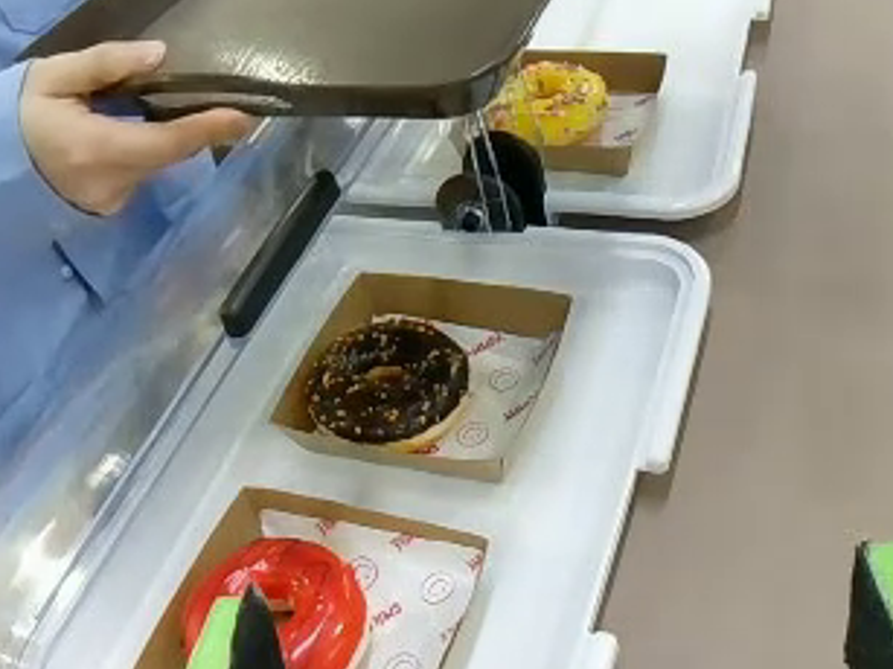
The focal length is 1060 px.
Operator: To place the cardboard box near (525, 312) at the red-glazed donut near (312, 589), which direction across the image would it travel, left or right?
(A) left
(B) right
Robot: A
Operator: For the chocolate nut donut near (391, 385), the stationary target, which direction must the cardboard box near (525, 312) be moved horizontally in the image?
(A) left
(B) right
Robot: A
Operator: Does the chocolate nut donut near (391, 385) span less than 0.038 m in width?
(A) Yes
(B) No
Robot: B
